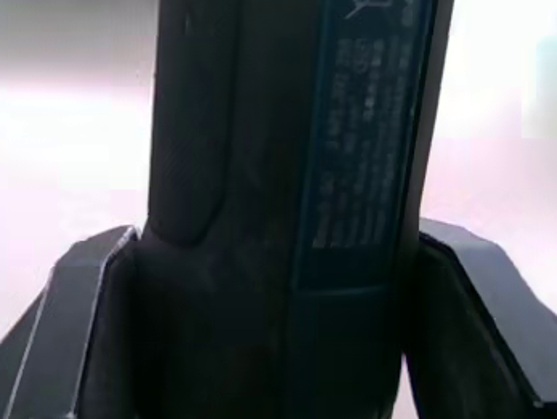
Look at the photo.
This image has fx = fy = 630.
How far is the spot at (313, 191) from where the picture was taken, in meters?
0.068m
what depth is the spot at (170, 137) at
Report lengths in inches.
2.9in
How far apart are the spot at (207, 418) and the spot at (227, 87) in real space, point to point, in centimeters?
4.0cm
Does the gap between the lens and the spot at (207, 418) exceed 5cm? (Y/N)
Y
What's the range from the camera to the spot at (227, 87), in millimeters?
67mm
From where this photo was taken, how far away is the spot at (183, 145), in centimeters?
7.2cm
